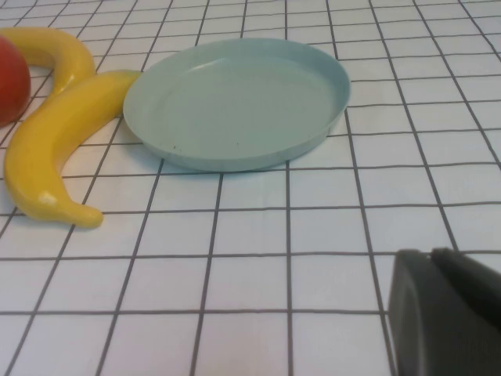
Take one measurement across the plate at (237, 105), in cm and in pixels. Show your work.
True size ≈ 18.0 cm
Edges: (123, 110), (348, 99)
Apparent size = √((348 − 123)² + (110 − 99)²) = 225 px
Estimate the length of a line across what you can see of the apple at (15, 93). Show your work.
True size ≈ 6.2 cm
Edges: (15, 46), (15, 119)
Apparent size = 119 − 46 = 73 px
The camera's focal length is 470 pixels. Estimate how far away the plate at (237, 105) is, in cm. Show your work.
Distance from the camera = focal length × true size / apparent size = 470 × 18.0 / 225 = 37.6 cm
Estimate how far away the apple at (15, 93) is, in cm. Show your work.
Distance from the camera = focal length × true size / apparent size = 470 × 6.2 / 73 = 39.9 cm
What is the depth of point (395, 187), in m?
0.324
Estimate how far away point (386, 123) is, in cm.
37.8
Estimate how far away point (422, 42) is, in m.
0.473
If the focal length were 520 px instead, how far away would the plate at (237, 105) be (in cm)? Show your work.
Distance from the camera = focal length × true size / apparent size = 520 × 18.0 / 225 = 41.6 cm
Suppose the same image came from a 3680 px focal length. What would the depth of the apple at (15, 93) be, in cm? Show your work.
Distance from the camera = focal length × true size / apparent size = 3680 × 6.2 / 73 = 312.5 cm
